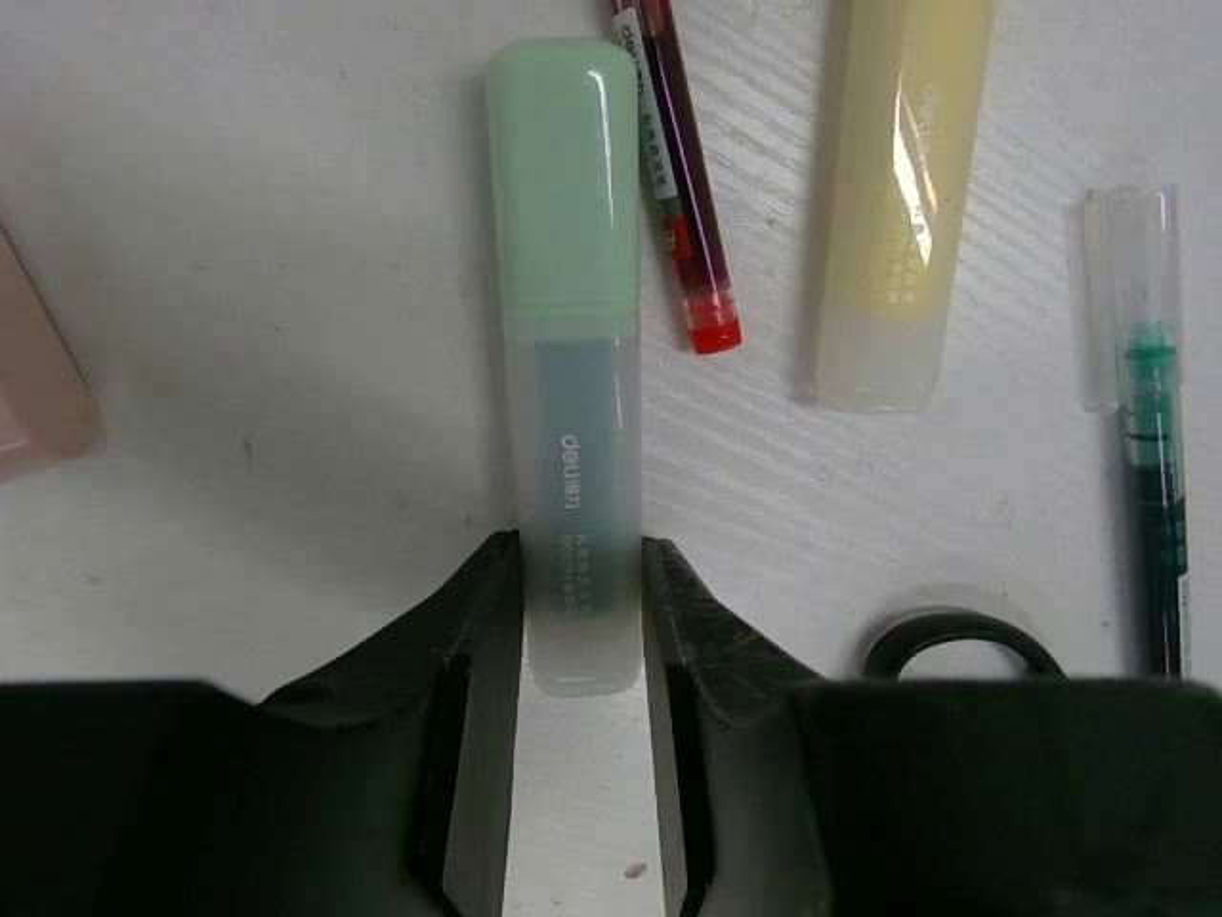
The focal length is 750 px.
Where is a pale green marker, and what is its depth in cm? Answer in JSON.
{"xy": [562, 94], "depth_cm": 11.3}
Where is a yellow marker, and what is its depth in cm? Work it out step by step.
Position in the image: (919, 52)
Edge pixels: (834, 197), (963, 210)
Size in pixels = √((963 − 834)² + (210 − 197)²) = 130 px
Real size ≈ 2.3 cm
Distance = focal length × real size / size in pixels = 750 × 2.3 / 130 = 13.3 cm
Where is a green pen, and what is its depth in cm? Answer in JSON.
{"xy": [1131, 228], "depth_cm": 14.6}
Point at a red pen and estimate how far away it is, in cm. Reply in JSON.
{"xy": [676, 176], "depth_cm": 12.7}
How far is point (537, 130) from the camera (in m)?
0.114
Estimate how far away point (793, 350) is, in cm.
14.5
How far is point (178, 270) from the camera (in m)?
0.128
